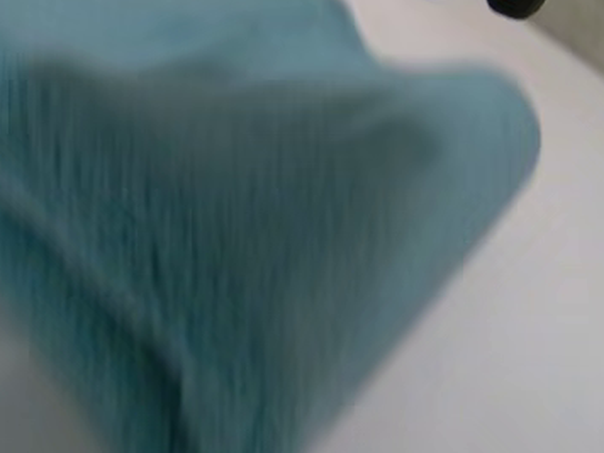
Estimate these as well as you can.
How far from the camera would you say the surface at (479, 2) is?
59 centimeters
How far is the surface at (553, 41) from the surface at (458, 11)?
11 centimeters
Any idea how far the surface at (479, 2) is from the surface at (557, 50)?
8 centimeters
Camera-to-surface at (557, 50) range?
60 centimeters
